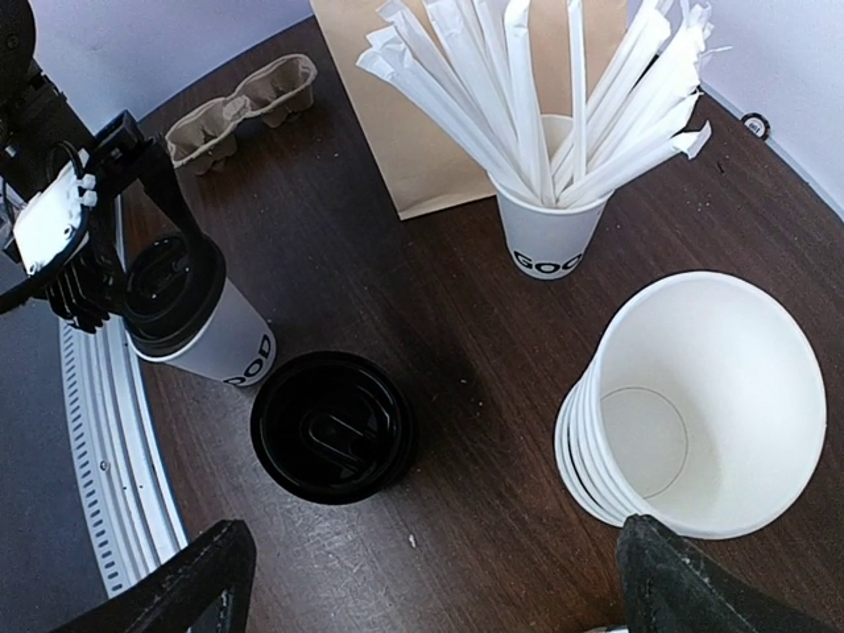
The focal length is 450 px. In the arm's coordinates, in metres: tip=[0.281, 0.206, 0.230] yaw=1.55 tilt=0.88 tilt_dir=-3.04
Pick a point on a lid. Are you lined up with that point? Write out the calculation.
Lid: pixel (332, 421)
Where the gripper would land if lowered vertically: (481, 527)
Error right in the image ≈ -0.080 m
Error up in the image ≈ 0.063 m
Image right, in the arm's axes = (cos(yaw), sin(yaw)) = (cos(1.55), sin(1.55)) = (0.021, 1.000)
Image up, in the arm's axes = (-sin(yaw), cos(yaw)) = (-1.000, 0.021)
Move = error right * image right + error up * image up = -0.080 * (0.021, 1.000) + 0.063 * (-1.000, 0.021) = (-0.065, -0.079) m
Target = tip + move = (0.281, 0.206) + (-0.065, -0.079) = (0.216, 0.127) m
Length of the move = sqrt((-0.065)^2 + (-0.079)^2) = 0.102 m
Lined up (within 0.02 m)? 0.102 >= 0.02, so no
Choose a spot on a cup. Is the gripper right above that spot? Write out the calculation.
Cup: pixel (693, 421)
Where the gripper would land if lowered vertically: (481, 527)
Error right in the image ≈ 0.119 m
Error up in the image ≈ 0.044 m
Image right, in the arm's axes = (cos(yaw), sin(yaw)) = (cos(1.55), sin(1.55)) = (0.021, 1.000)
Image up, in the arm's axes = (-sin(yaw), cos(yaw)) = (-1.000, 0.021)
Move = error right * image right + error up * image up = 0.119 * (0.021, 1.000) + 0.044 * (-1.000, 0.021) = (-0.042, 0.120) m
Target = tip + move = (0.281, 0.206) + (-0.042, 0.120) = (0.239, 0.326) m
Length of the move = sqrt((-0.042)^2 + 0.120^2) = 0.127 m
Lined up (within 0.02 m)? 0.127 >= 0.02, so no
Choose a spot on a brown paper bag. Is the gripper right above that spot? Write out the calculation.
Brown paper bag: pixel (429, 174)
Where the gripper would land if lowered vertically: (481, 527)
Error right in the image ≈ -0.025 m
Error up in the image ≈ 0.269 m
Image right, in the arm's axes = (cos(yaw), sin(yaw)) = (cos(1.55), sin(1.55)) = (0.021, 1.000)
Image up, in the arm's axes = (-sin(yaw), cos(yaw)) = (-1.000, 0.021)
Move = error right * image right + error up * image up = -0.025 * (0.021, 1.000) + 0.269 * (-1.000, 0.021) = (-0.270, -0.019) m
Target = tip + move = (0.281, 0.206) + (-0.270, -0.019) = (0.011, 0.187) m
Length of the move = sqrt((-0.270)^2 + (-0.019)^2) = 0.271 m
Lined up (within 0.02 m)? 0.271 >= 0.02, so no
